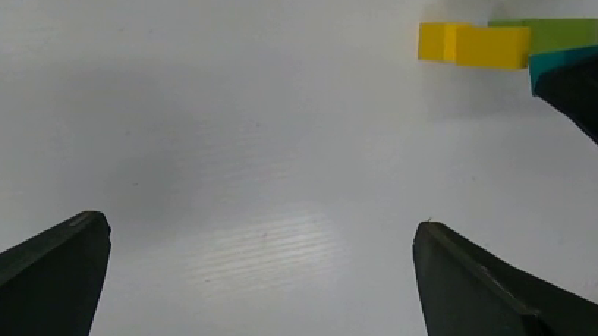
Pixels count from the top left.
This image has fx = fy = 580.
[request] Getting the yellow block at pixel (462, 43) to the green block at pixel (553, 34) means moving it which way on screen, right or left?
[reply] right
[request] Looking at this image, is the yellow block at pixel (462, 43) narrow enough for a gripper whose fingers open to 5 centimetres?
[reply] yes
